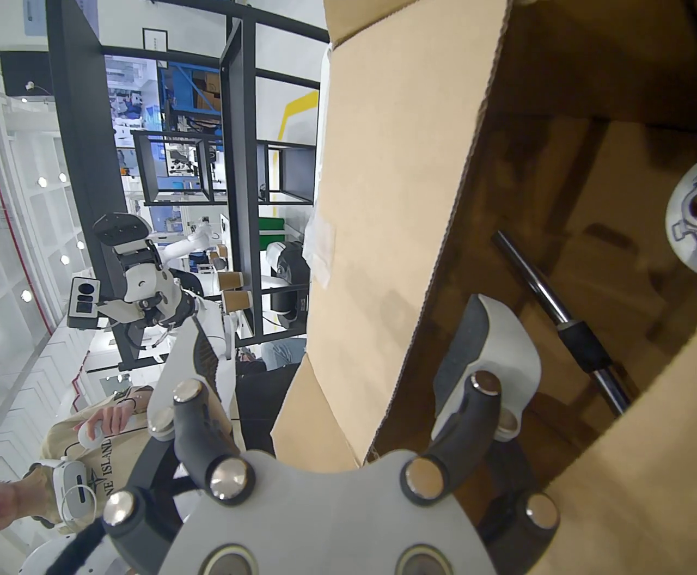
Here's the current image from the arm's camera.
point (195,364) camera range: 3.5 in
point (232,59) camera range: 25.2 in
point (564,411) camera range: 7.8 in
the black-and-metal rod seen at (549,296) camera range: 7.2 in
